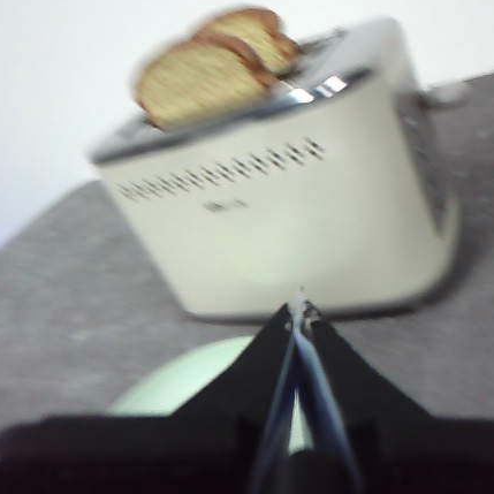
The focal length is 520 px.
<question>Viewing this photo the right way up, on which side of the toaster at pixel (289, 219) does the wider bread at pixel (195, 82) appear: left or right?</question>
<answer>Left.</answer>
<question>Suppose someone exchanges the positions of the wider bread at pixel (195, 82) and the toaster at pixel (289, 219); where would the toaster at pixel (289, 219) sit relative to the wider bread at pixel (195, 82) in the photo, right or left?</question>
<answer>Left.</answer>
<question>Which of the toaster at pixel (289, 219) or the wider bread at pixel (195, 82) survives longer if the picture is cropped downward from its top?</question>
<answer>The toaster.</answer>
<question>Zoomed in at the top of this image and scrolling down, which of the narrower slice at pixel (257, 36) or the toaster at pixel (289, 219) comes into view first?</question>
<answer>The narrower slice.</answer>
